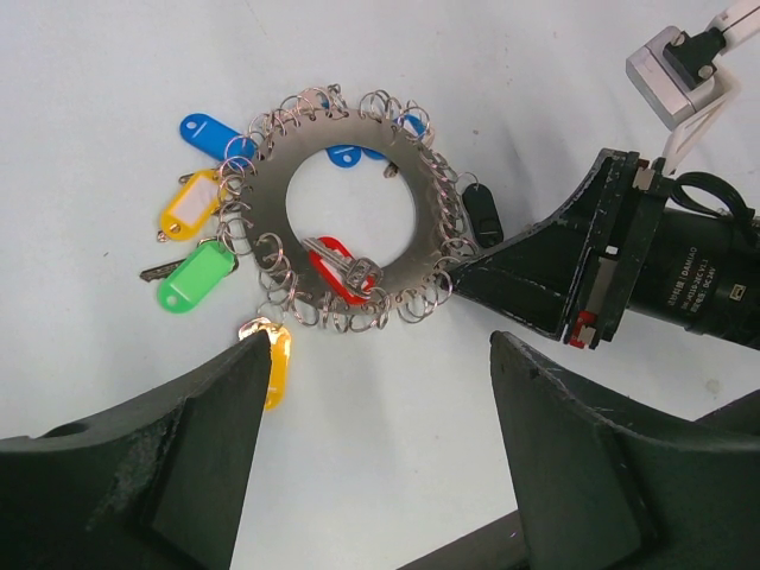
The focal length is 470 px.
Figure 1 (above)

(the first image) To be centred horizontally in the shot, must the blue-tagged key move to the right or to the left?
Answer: right
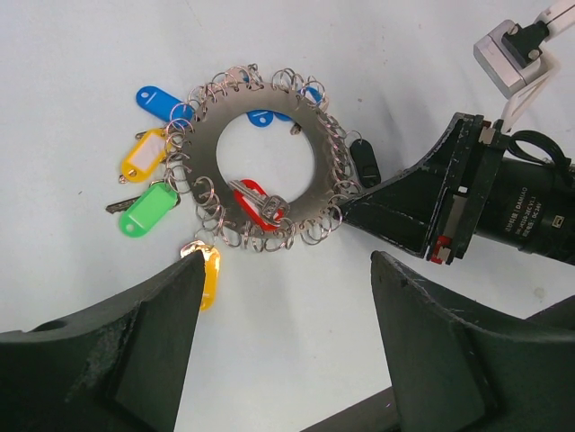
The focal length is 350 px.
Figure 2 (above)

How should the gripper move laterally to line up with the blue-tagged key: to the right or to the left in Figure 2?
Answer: left
